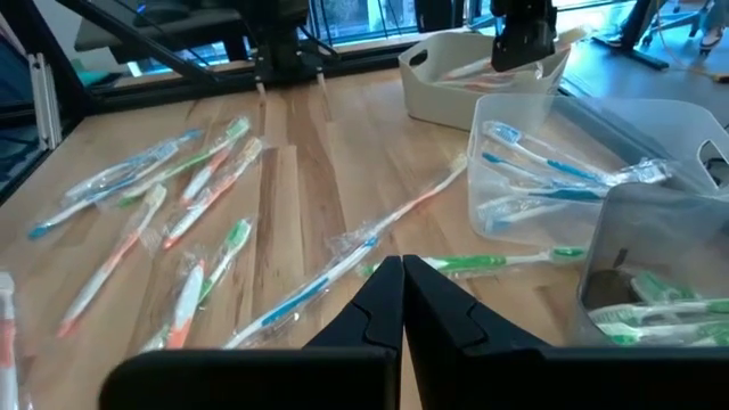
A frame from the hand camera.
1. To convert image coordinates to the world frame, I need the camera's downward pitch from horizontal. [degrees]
40°
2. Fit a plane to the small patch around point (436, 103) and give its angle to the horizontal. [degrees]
84°
